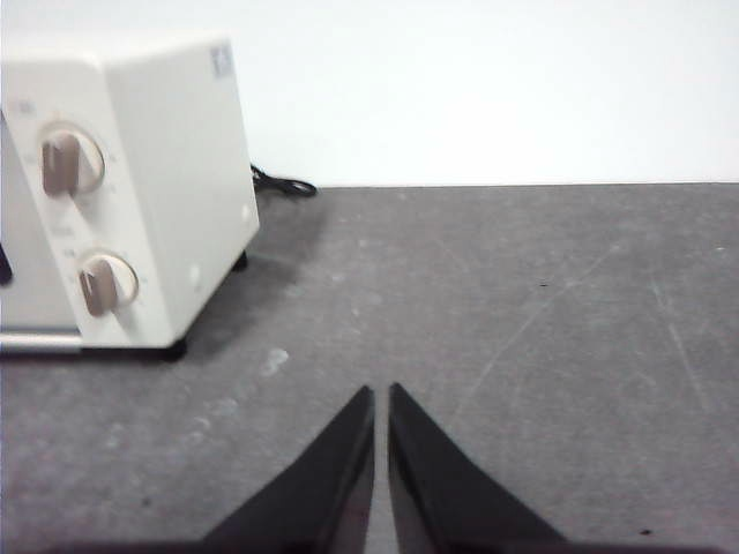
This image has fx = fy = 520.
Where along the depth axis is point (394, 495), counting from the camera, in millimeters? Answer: About 109 mm.
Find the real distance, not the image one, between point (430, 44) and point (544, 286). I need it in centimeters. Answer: About 34.8 cm.
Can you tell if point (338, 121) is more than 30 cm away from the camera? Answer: Yes.
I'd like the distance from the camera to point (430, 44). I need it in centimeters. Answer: About 63.3 cm.
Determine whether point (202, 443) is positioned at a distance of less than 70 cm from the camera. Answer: Yes.
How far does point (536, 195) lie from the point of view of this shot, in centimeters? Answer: About 67.9 cm.
